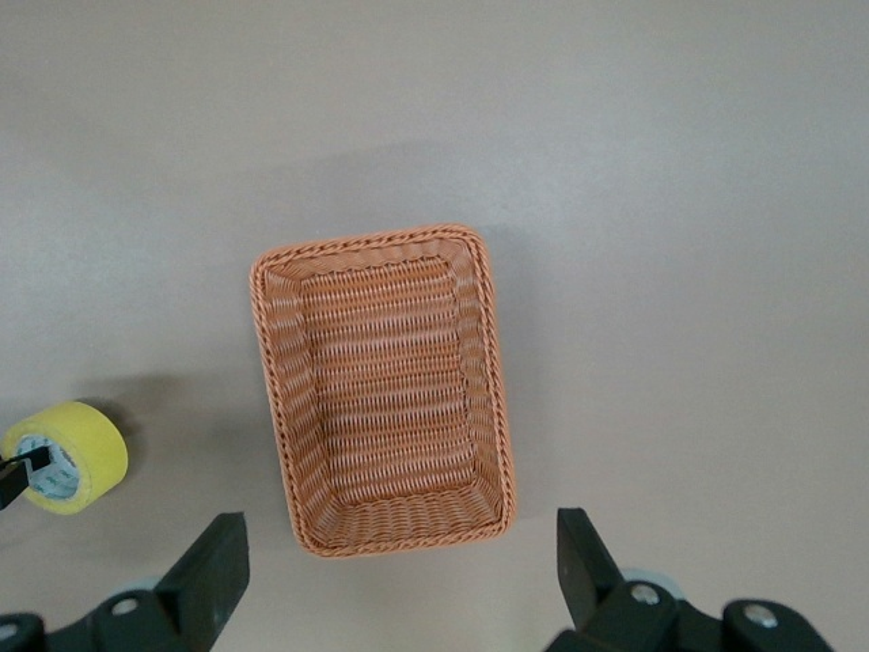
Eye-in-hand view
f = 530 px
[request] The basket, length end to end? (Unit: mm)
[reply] 336 millimetres
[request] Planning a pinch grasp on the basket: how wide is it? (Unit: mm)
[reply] 239 millimetres
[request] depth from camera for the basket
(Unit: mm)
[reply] 592 millimetres
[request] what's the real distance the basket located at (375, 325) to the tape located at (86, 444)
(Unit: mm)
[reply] 326 millimetres
